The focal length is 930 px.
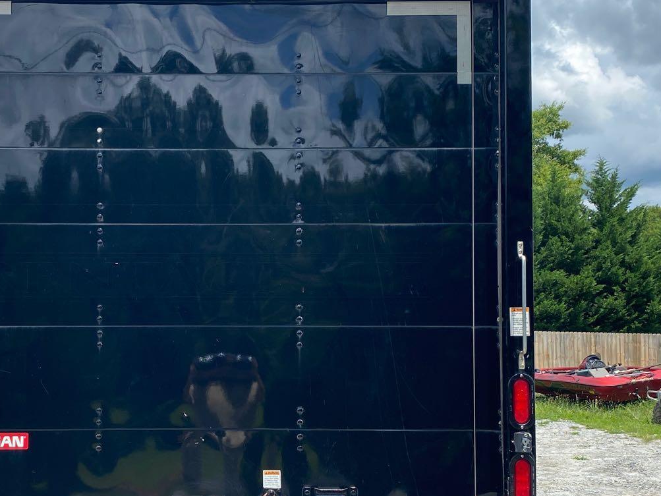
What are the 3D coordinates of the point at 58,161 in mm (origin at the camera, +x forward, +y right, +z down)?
(3970, -1177, -381)

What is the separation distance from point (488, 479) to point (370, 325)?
85cm

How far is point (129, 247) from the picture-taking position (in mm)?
3979

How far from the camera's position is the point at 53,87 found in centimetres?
400

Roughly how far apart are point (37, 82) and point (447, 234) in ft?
6.23

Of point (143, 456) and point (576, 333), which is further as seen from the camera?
point (576, 333)

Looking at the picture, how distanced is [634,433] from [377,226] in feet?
53.6

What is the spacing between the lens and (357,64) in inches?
164

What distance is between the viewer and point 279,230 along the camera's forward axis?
159 inches

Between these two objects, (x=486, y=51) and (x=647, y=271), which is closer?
(x=486, y=51)

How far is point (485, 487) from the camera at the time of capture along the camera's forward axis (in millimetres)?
4099

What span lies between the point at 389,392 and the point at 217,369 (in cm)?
75

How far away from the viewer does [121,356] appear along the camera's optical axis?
396 centimetres

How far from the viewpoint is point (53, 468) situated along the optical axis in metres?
3.89

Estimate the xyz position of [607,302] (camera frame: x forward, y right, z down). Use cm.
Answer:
(3181, 897, 184)

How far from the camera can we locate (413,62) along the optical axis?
4.19 metres

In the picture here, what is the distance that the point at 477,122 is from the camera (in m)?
4.18

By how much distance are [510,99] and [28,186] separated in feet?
6.92

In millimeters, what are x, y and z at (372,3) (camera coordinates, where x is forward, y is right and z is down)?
(4192, 170, -1058)

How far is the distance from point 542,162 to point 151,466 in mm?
43288

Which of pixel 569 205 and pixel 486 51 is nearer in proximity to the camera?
pixel 486 51
